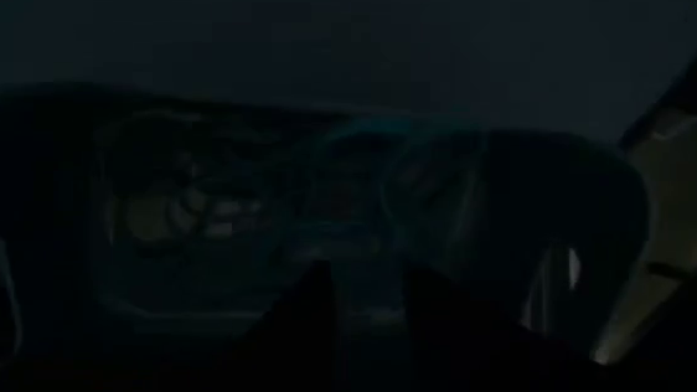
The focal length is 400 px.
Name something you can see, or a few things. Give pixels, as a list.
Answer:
- teal basket [344,231]

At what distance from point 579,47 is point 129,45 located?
0.441 ft

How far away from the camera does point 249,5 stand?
4.12 inches

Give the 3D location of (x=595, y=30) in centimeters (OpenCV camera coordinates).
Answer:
(7.8, -5.2, 13.0)

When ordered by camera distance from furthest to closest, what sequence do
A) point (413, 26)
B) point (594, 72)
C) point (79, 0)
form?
point (594, 72) > point (413, 26) > point (79, 0)

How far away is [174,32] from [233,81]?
1.9cm

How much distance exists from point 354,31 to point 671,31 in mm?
105

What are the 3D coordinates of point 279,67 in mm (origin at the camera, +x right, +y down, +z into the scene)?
(-20, -36, 114)

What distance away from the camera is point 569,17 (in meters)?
0.127

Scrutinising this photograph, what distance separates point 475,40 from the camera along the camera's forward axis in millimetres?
123

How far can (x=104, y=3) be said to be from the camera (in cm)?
9.7

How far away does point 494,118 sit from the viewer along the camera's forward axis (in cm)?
13.8

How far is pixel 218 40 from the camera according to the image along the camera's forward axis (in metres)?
0.106

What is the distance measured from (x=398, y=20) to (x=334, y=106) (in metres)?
0.030

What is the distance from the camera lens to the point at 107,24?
0.325 feet

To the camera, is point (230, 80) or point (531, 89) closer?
point (230, 80)

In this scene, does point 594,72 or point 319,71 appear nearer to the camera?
point 319,71

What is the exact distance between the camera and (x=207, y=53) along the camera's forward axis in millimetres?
108
